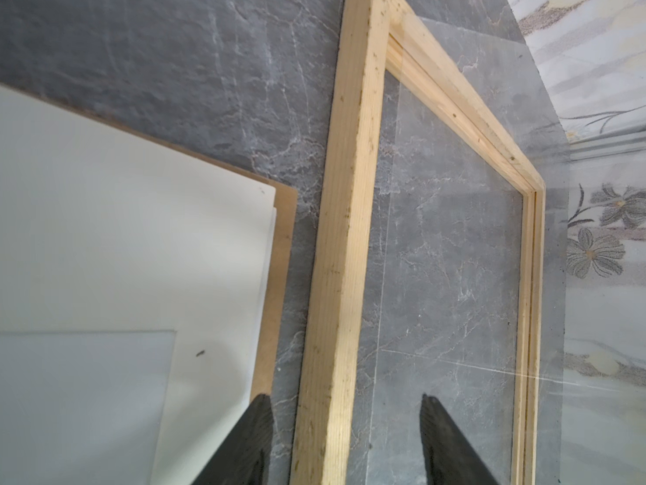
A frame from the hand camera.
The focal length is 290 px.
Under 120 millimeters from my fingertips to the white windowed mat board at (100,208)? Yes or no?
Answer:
Yes.
